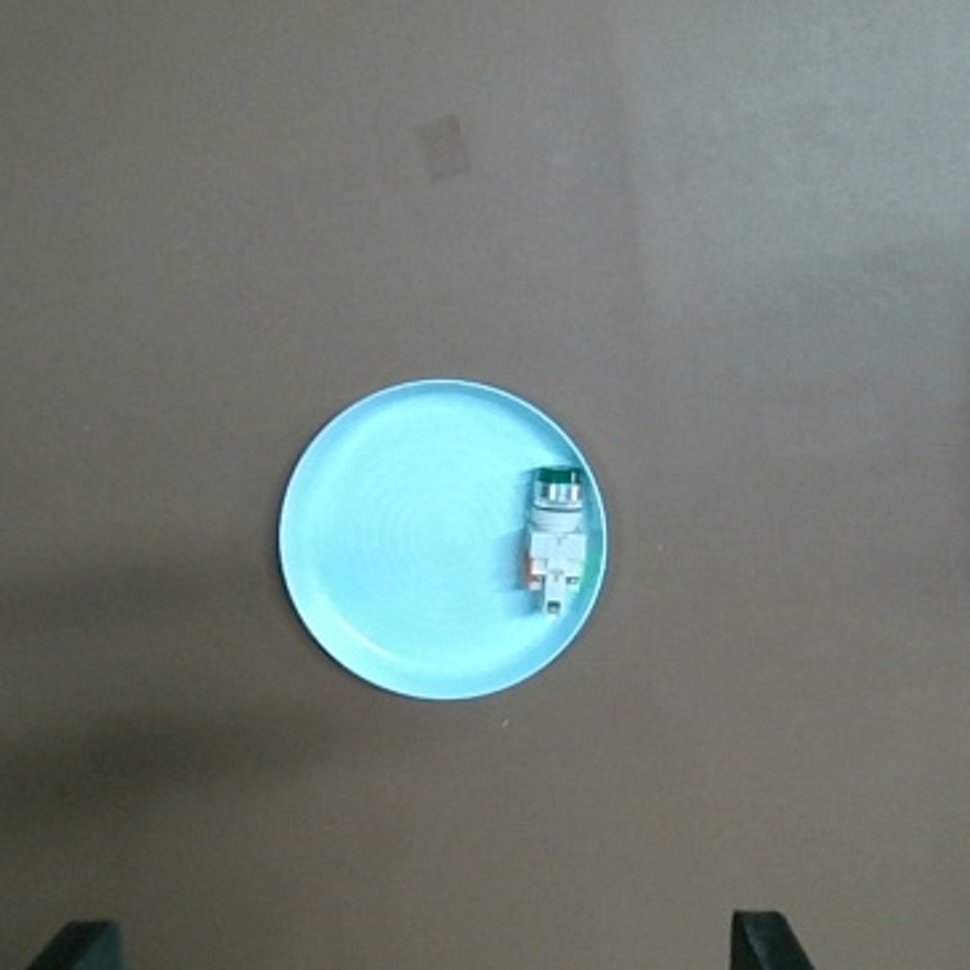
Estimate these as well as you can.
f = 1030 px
The span of the blue plate from edge to edge is 18.5 cm.
By my estimate, the blue plate is 59.2 cm from the camera.
